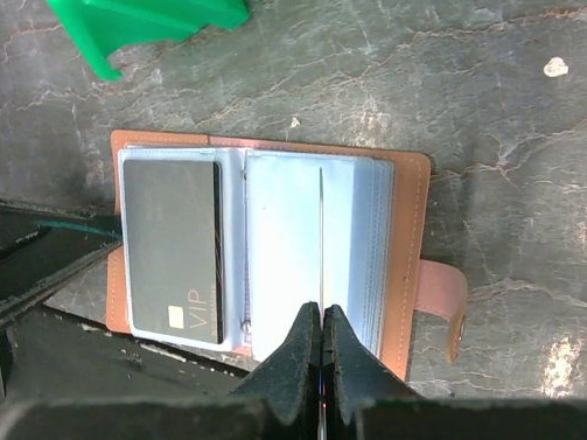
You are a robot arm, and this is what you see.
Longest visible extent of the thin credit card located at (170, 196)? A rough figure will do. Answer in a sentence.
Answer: From one end to the other, the thin credit card located at (170, 196) is roughly 0.09 m.
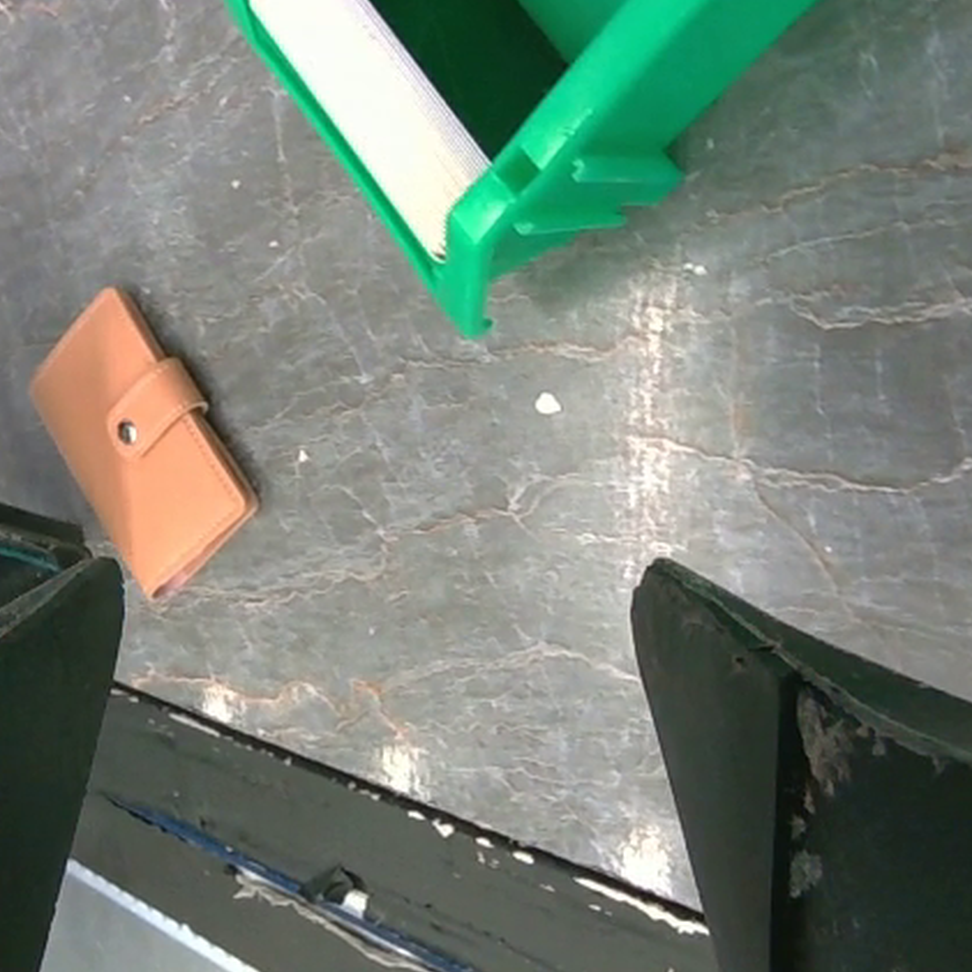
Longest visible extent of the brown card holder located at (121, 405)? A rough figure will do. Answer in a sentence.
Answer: From one end to the other, the brown card holder located at (121, 405) is roughly 0.11 m.
